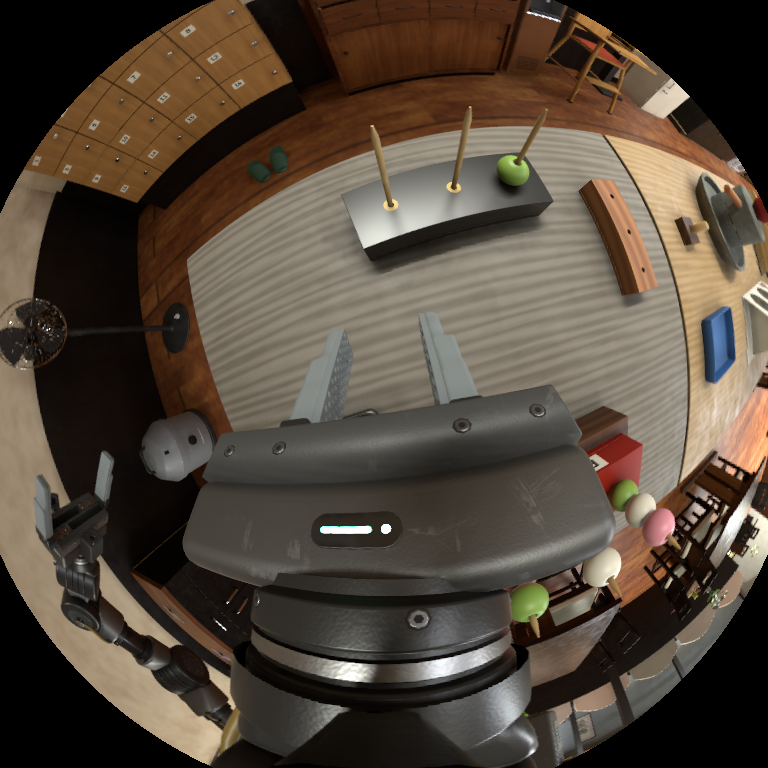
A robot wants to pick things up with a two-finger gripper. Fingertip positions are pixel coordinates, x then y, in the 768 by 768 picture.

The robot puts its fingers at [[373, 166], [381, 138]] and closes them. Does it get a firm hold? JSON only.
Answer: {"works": false, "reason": "off_balance"}

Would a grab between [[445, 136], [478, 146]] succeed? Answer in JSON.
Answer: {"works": true}

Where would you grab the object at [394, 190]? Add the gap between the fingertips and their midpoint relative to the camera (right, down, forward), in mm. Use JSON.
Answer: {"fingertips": [[456, 127], [472, 148]], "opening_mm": 25, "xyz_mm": [58, -176, 113]}

